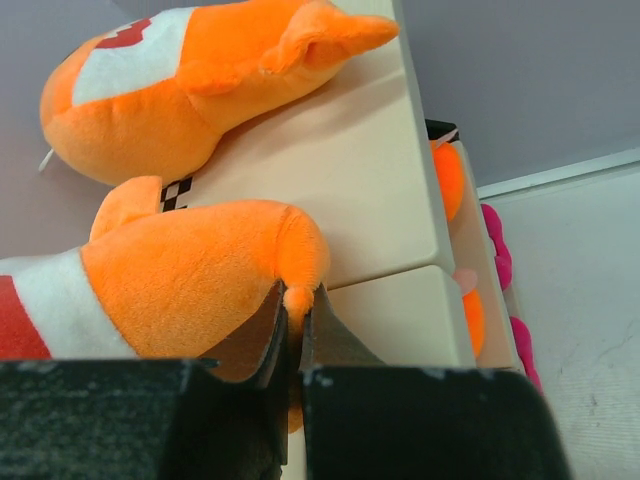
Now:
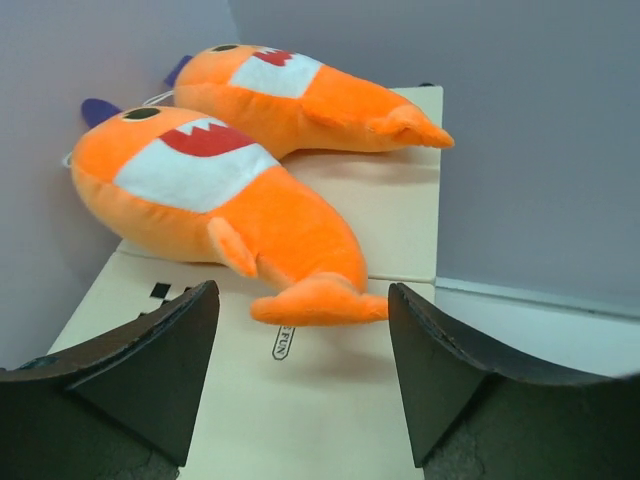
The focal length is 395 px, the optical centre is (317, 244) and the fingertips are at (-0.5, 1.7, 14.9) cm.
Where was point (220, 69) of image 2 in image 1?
[60, 90]
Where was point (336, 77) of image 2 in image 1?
[213, 16]
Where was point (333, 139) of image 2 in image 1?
[249, 103]
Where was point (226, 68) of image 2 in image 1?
[65, 85]
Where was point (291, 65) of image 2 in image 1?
[150, 33]
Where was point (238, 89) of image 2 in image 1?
[87, 106]
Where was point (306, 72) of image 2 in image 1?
[173, 32]
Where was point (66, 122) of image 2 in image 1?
out of view
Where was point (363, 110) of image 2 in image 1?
[260, 45]
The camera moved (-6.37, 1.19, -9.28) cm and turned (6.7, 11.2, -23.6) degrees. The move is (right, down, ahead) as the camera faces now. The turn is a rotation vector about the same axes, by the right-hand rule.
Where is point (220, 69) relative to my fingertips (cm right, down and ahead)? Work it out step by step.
Same point in image 1: (60, 90)
Lens distortion: small
Without the rotation = (60, 90) rotated by (-6.7, -11.2, 23.6) degrees = (42, 11)
Shift in x = 42 − 220 = -178 px
Pixels from centre = 42 − 317 = -275 px
Depth = (focal length × move right − pixels from centre × move ahead) ÷ shift = (395 × (-6.37) − (-275) × (-9.28)) ÷ (-178) = (-2516.15 − 2552) ÷ (-178) = -5068.15 ÷ (-178) = 28.5 cm
Right of the camera ≈ -7.1 cm
Down from the camera ≈ -12.8 cm
Offset = (right, down, depth) − fingertips = (-7.1, -12.8, 28.5) − (-0.5, 1.7, 14.9) = (-6.6, -14.5, 13.6) cm
Between the fingers? no
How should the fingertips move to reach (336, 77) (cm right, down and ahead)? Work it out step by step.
Same point in image 1: (213, 16)
Lens distortion: small
Without the rotation = (213, 16) rotated by (-6.7, -11.2, 23.6) degrees = (229, 27)
Shift in x = 229 − 336 = -107 px
Pixels from centre = 229 − 317 = -88 px
Depth = (focal length × move right − pixels from centre × move ahead) ÷ shift = (395 × (-6.37) − (-88) × (-9.28)) ÷ (-107) = (-2516.15 − 816.64) ÷ (-107) = -3332.79 ÷ (-107) = 31.1 cm
Right of the camera = (x − centre x) × depth ÷ focal length = (336 − 317) × 31.1 ÷ 395 = 1.5 cm
Down from the camera = (y − centre y) × depth ÷ focal length = (77 − 244) × 31.1 ÷ 395 = -13.1 cm
Offset = (right, down, depth) − fingertips = (1.5, -13.1, 31.1) − (-0.5, 1.7, 14.9) = (2.0, -14.8, 16.2) cm
Between the fingers? no
